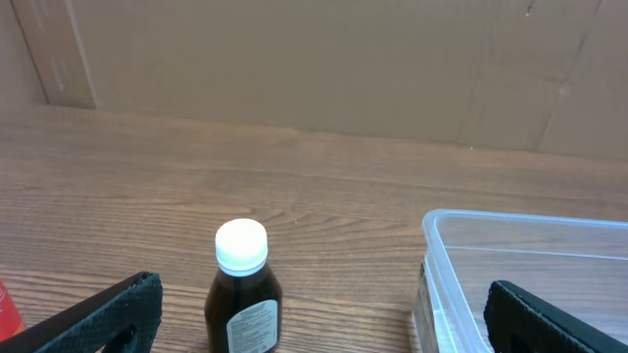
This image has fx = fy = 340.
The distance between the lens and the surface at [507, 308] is 8.4 cm.
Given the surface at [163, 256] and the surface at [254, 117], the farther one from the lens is the surface at [254, 117].
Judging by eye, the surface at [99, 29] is 55.0 cm from the camera.
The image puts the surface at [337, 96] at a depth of 58.0 cm.
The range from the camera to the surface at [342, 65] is 55.2 cm.
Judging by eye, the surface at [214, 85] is 58.5 cm from the camera.
